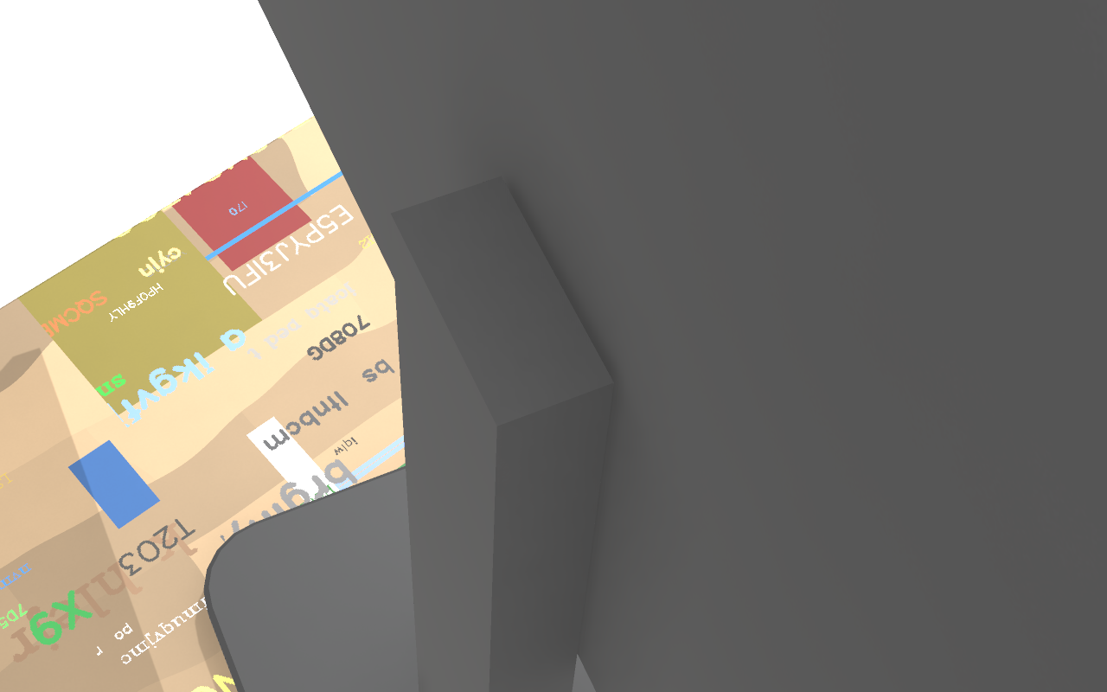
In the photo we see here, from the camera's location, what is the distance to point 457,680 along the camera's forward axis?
0.51 m

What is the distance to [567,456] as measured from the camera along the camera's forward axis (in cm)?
37.3

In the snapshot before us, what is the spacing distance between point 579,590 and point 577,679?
180 millimetres

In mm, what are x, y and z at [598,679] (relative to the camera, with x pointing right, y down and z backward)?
(12, 86, -465)

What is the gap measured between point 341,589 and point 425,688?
5.8 centimetres

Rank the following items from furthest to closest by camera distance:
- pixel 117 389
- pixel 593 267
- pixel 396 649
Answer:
pixel 117 389, pixel 396 649, pixel 593 267

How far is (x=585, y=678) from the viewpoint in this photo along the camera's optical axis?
1.995ft

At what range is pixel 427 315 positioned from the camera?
37.4 cm

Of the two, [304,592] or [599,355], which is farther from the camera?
[304,592]

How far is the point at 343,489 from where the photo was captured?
644 mm

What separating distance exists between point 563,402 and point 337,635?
28.4 cm

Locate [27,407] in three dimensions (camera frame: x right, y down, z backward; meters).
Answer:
(-0.194, 0.023, -0.666)

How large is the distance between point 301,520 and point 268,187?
0.509ft

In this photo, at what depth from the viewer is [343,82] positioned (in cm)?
50.9

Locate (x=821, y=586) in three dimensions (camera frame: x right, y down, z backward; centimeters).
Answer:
(4.3, 3.8, -29.0)

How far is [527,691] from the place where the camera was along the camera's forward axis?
478mm

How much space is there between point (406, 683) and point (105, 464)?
142 mm

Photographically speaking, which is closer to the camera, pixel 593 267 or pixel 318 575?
pixel 593 267

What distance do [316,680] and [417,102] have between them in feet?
0.80

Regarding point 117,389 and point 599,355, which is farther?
point 117,389

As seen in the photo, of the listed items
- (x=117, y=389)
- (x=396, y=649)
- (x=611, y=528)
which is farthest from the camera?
(x=117, y=389)

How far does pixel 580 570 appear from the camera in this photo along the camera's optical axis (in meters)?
0.43

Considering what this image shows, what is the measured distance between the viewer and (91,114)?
1.91 metres
